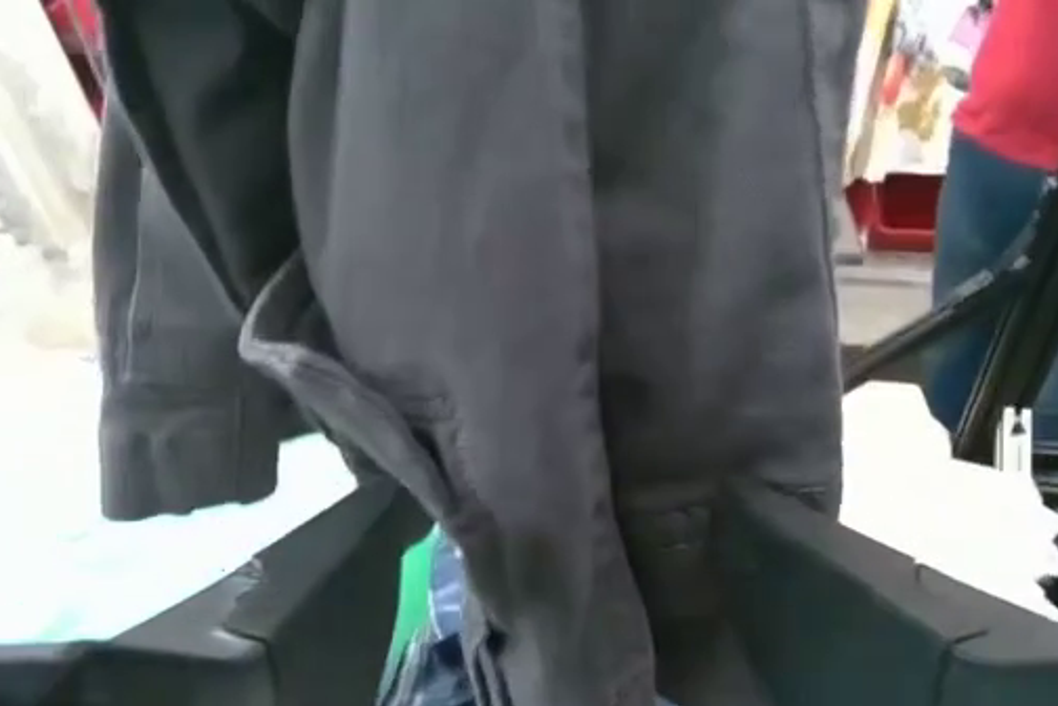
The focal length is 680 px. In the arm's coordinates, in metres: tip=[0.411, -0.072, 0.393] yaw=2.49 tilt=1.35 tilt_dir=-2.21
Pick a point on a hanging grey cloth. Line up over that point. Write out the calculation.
Hanging grey cloth: pixel (559, 316)
Where the gripper would land: (562, 503)
Error right in the picture ≈ 0.000 m
Error up in the picture ≈ 0.003 m
Picture right, in the arm's axes = (cos(yaw), sin(yaw)) = (cos(2.49), sin(2.49)) = (-0.795, 0.606)
Picture up, in the arm's axes = (-sin(yaw), cos(yaw)) = (-0.606, -0.795)
Move = error right × picture right + error up × picture up = 0.000 × (-0.795, 0.606) + 0.003 × (-0.606, -0.795) = (-0.002, -0.002) m
New position = tip + move = (0.411, -0.072) + (-0.002, -0.002) = (0.409, -0.074) m
Length of the move = √((-0.002)² + (-0.002)²) = 0.003 m
Lined up already (within 0.02 m)? 0.003 < 0.02, so yes
